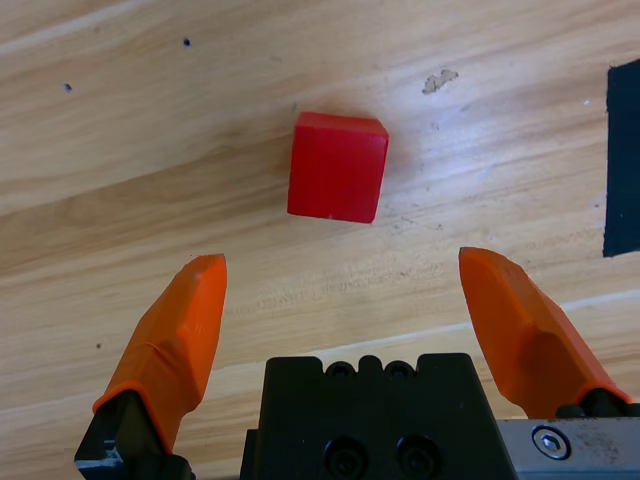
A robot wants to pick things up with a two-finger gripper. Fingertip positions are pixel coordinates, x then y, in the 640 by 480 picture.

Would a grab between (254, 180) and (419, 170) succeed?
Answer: Yes

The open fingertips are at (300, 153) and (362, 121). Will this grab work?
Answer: No

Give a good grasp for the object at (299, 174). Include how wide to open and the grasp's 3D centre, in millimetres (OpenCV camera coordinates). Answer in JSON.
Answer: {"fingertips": [[274, 154], [398, 164]], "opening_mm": 62, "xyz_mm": [9, -41, 196]}

